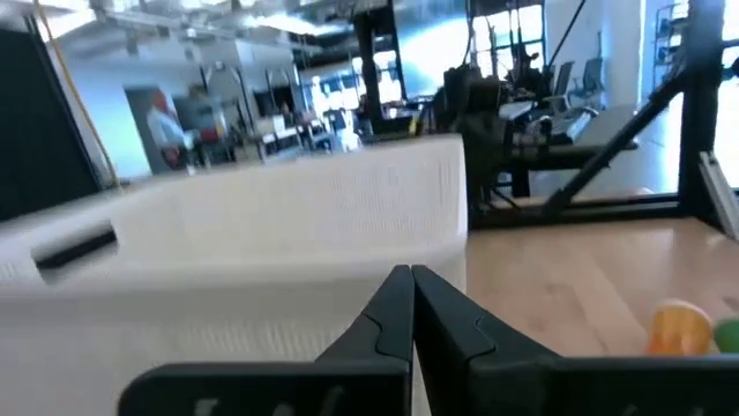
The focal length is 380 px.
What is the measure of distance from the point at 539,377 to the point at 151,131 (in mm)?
4345

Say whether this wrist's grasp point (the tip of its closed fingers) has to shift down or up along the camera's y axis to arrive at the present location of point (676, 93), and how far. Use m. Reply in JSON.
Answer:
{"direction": "up", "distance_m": 0.209}

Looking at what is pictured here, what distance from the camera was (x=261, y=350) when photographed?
16.6 cm

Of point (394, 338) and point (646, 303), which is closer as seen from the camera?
point (394, 338)

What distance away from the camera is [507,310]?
1.564ft

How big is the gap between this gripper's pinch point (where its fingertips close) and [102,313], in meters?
0.15

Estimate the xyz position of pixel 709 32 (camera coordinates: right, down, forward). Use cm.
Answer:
(49.8, -26.6, 54.8)

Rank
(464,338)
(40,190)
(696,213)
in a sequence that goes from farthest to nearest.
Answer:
(40,190)
(696,213)
(464,338)

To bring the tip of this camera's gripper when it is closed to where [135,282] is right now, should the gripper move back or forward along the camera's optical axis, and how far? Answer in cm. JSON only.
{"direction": "forward", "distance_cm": 5.2}

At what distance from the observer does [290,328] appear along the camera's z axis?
0.16 meters

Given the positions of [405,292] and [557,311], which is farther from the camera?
[557,311]

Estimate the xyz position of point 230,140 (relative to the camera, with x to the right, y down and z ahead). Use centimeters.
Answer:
(-145.5, -74.0, 381.7)

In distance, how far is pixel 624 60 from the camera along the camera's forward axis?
3.52 meters

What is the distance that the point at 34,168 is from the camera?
74.38 inches

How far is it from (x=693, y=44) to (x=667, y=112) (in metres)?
0.10

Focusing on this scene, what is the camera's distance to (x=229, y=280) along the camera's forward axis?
15.5cm

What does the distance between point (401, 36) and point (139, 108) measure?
3534 mm

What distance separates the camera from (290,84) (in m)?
4.72

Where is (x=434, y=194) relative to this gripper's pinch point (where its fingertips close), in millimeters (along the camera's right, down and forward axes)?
(53, -37, 271)

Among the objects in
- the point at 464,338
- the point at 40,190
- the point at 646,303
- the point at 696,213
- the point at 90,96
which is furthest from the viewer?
the point at 90,96

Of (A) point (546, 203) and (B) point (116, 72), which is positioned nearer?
(A) point (546, 203)

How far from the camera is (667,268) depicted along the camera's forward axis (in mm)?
503

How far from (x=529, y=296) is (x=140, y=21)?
480.1 cm

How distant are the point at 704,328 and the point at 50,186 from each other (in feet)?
8.42

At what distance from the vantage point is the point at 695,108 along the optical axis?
58.6 centimetres

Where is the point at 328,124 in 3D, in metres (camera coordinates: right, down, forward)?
(-0.562, -1.126, 4.767)

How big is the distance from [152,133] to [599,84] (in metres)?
4.44
